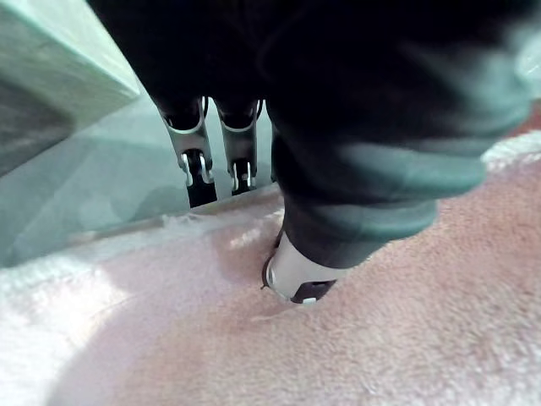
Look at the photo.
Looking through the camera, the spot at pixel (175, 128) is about 11.1 cm away.
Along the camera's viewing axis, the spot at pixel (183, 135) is 11.3 cm out.
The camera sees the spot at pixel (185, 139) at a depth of 11.4 cm.
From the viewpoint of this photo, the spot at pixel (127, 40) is 6.2 cm away.
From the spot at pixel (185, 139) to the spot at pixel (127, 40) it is 5.4 cm.
